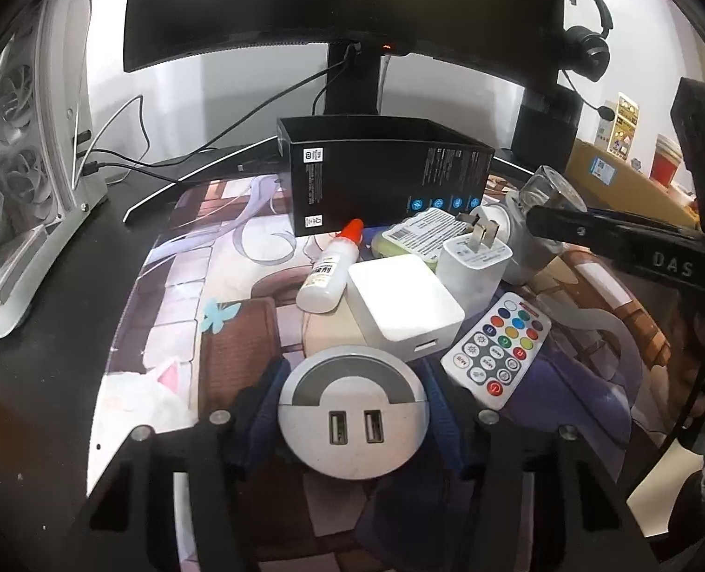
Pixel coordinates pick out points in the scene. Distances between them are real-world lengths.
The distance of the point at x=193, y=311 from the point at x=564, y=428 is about 7.3 in.
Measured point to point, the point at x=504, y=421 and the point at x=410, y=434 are 1.3 in apart.
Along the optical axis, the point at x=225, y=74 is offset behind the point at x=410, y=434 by 13.6 in.
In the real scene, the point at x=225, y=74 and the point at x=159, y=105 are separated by 6.5 in, point to point.
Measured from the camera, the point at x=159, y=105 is 16.8 in away.
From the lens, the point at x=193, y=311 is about 5.9 in away.
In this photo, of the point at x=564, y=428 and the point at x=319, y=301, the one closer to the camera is the point at x=564, y=428.
